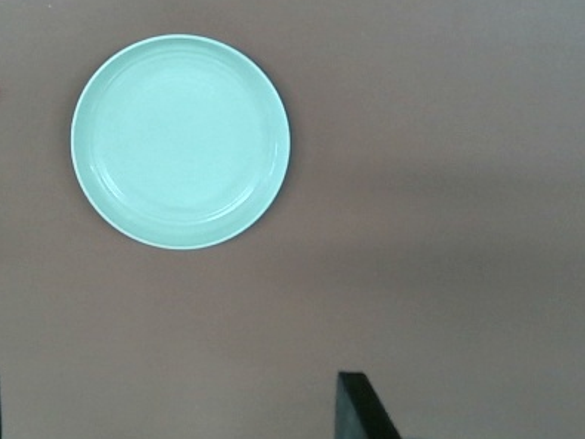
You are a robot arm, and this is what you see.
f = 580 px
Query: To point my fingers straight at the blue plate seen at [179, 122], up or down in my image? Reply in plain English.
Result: For pointing at the blue plate seen at [179, 122], the required shift in the wrist image is up.
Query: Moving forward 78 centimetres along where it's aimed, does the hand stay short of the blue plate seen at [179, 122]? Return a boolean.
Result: false
